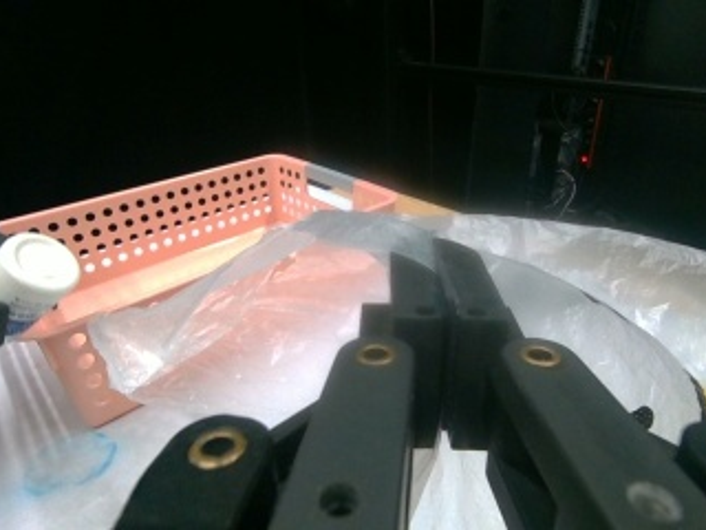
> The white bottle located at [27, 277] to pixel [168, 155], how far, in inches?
The real-world distance between the white bottle located at [27, 277] and pixel [168, 155] is approximately 41 inches.
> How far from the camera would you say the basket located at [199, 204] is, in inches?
From the lens, the basket located at [199, 204] is about 21 inches away.
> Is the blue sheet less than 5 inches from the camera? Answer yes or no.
This photo doesn't show any blue sheet.
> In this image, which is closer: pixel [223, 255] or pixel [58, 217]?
Of pixel [223, 255] and pixel [58, 217], the lower depth value goes to pixel [58, 217].
